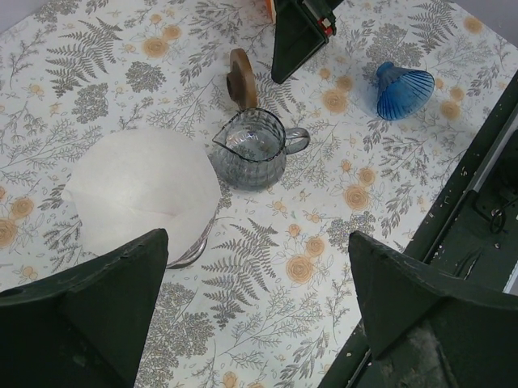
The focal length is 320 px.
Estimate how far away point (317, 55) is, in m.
0.561
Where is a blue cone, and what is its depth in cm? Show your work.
Location: (405, 89)
Edge pixels: (379, 90), (432, 90)
Apparent span = 432 - 379 = 53 px
True span ≈ 8.7 cm
Depth = focal length × true span / apparent span = 320 × 8.7 / 53 = 52.5 cm
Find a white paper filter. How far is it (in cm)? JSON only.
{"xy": [141, 181], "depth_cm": 25.4}
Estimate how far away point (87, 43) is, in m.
0.506
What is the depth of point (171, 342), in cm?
41.2
